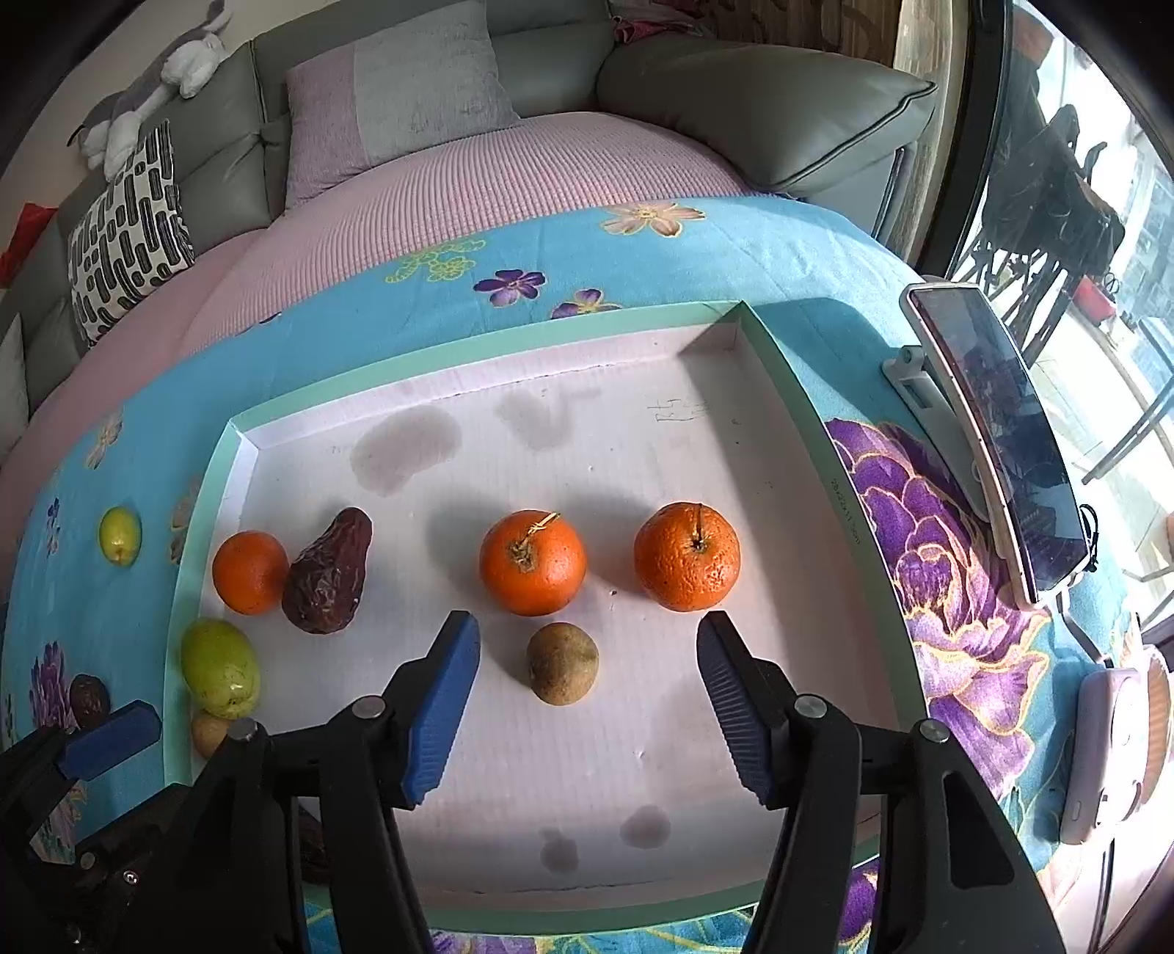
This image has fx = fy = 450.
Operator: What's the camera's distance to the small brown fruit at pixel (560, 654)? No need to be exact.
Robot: 13 cm
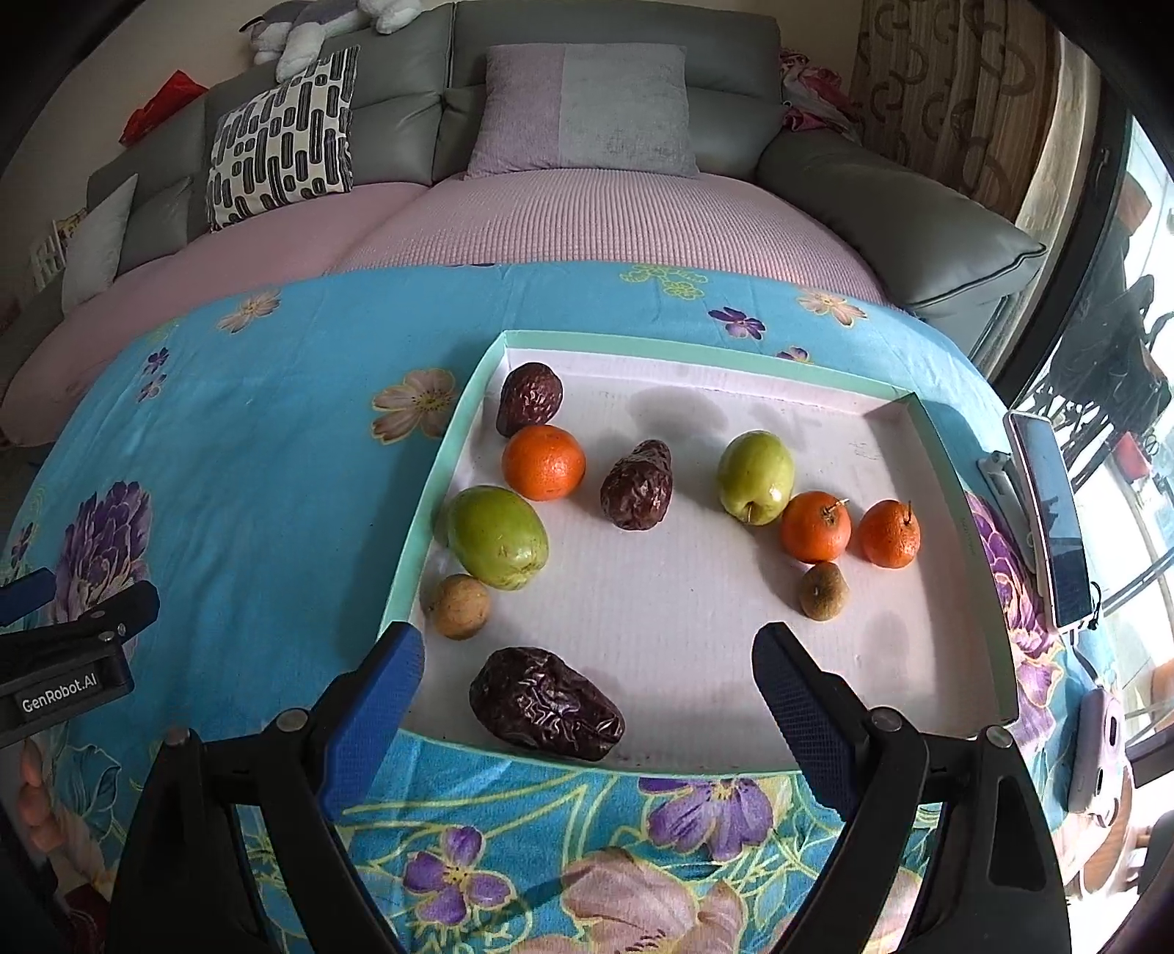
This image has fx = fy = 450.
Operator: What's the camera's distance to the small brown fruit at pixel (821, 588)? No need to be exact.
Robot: 18 cm
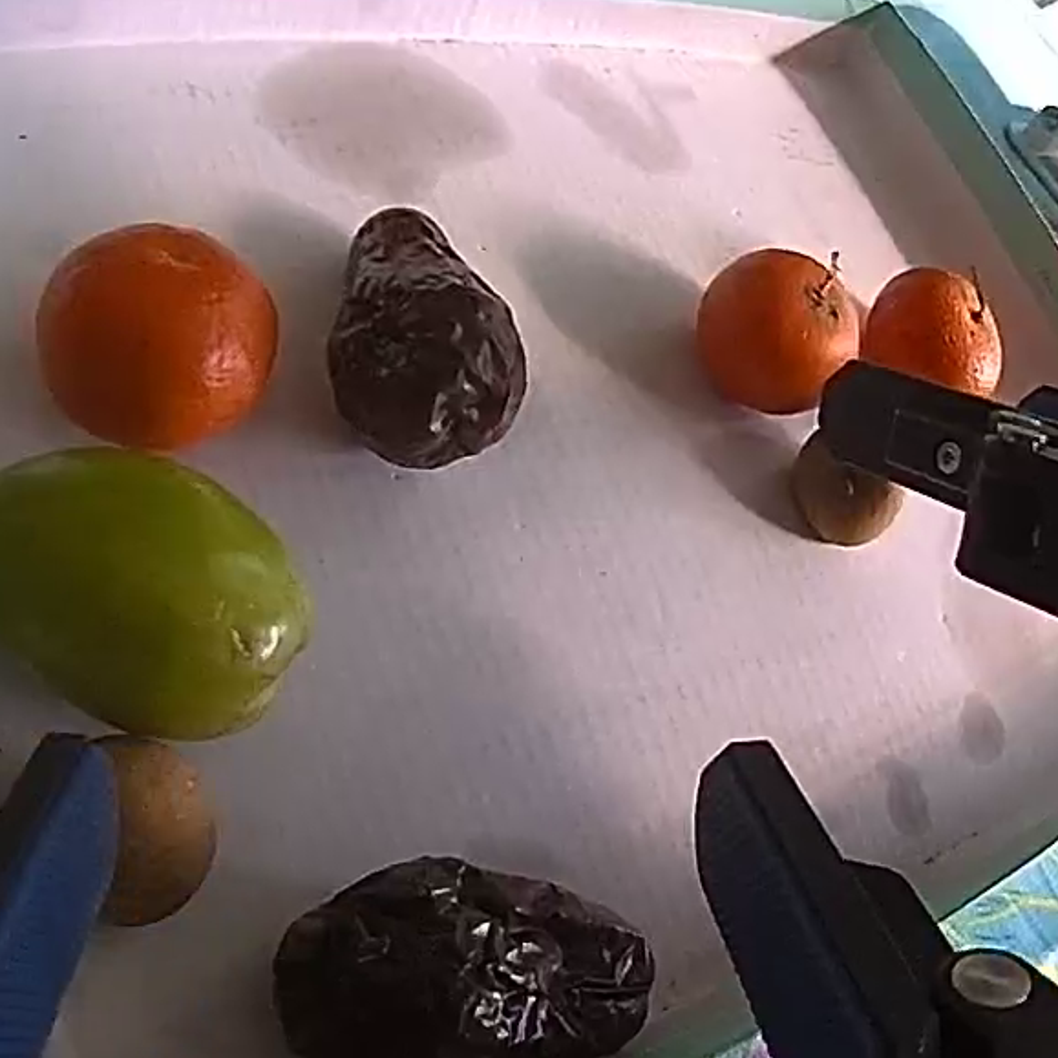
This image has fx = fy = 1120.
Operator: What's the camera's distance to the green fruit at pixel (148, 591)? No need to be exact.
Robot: 14 cm
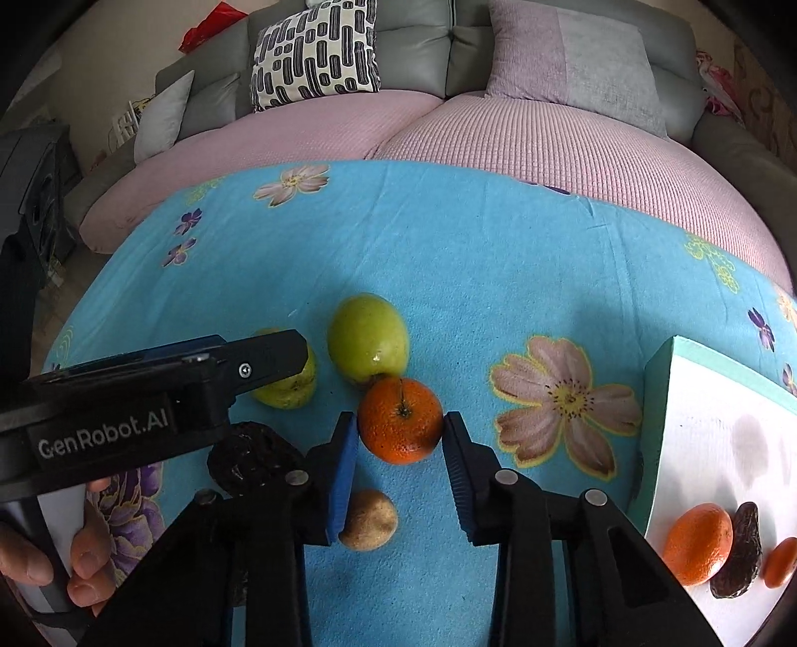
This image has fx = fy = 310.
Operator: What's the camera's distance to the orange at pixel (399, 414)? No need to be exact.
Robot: 11 cm
